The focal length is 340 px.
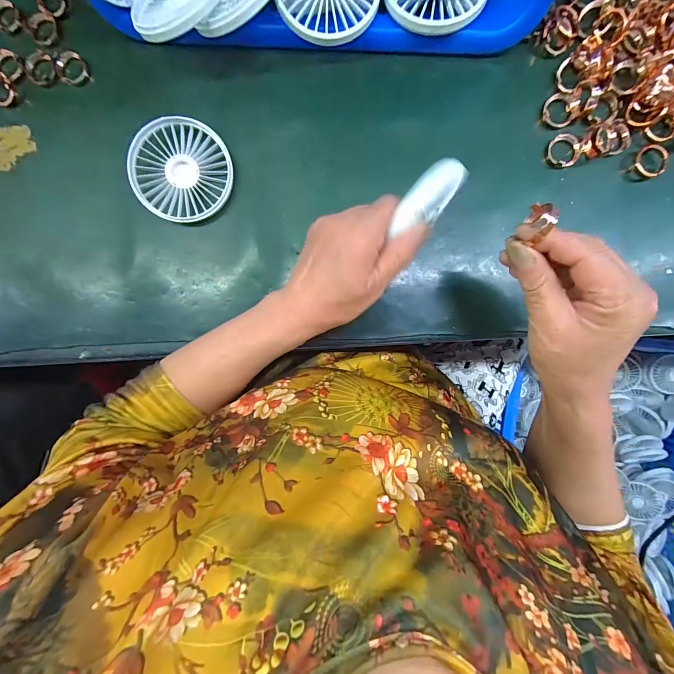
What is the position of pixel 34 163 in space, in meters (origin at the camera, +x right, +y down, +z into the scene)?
(-0.291, -0.167, 0.322)

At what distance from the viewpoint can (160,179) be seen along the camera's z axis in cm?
30.7

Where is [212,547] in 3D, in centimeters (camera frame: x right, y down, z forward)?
(-5.0, 8.5, 13.5)

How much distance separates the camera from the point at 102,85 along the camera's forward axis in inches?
12.69

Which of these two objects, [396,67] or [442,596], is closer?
[442,596]

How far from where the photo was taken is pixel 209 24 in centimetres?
26.4

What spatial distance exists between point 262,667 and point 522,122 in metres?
0.405

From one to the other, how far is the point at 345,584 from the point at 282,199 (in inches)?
11.27

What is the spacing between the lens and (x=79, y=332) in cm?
32.0

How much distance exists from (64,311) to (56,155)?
0.148 meters

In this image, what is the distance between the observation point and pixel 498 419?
51.3 centimetres

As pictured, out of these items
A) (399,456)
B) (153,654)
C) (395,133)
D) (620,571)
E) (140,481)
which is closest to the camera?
(153,654)

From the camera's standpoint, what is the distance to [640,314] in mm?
189

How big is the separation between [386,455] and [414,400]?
0.071 m

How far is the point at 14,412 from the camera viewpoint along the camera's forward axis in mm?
511

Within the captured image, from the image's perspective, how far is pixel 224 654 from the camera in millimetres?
116

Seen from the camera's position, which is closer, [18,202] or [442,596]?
[442,596]

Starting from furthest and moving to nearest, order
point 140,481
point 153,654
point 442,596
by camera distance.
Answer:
point 140,481 → point 442,596 → point 153,654

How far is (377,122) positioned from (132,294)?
11.22 inches

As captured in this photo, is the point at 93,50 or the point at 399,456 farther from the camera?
the point at 93,50

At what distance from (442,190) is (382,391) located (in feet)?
0.478

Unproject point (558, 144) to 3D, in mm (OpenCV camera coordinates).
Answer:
(196, -170, 297)

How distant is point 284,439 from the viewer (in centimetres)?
18.5
